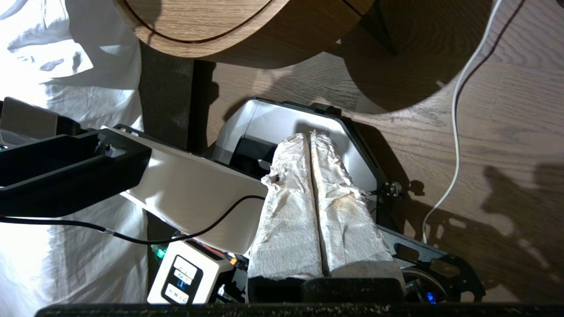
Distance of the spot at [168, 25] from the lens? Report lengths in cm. approx. 33.2 centimetres
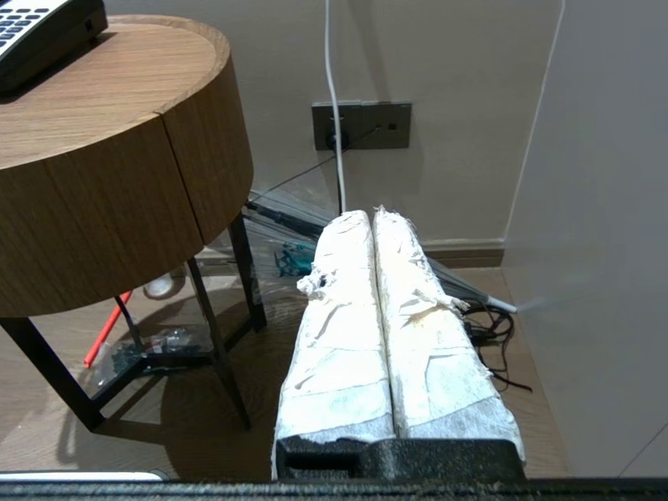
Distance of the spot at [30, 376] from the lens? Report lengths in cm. approx. 87.8 centimetres
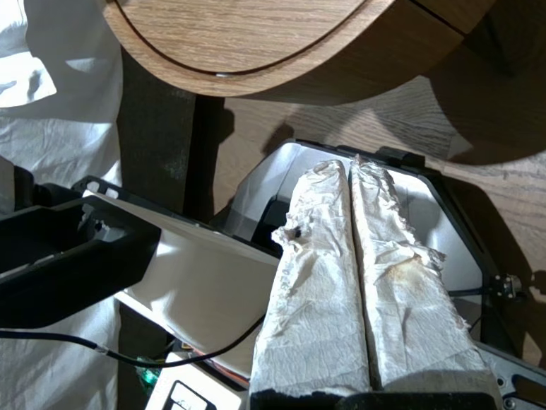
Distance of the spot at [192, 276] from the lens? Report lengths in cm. approx. 35.3 centimetres
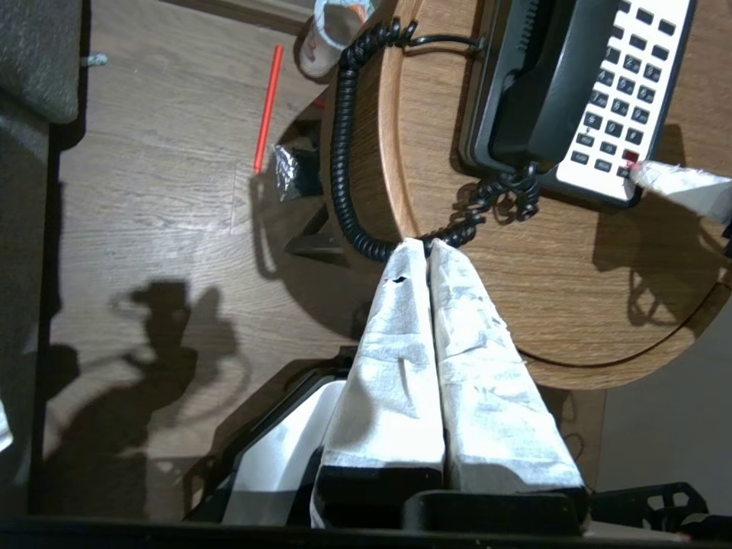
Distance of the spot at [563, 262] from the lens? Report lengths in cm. approx. 38.8 centimetres
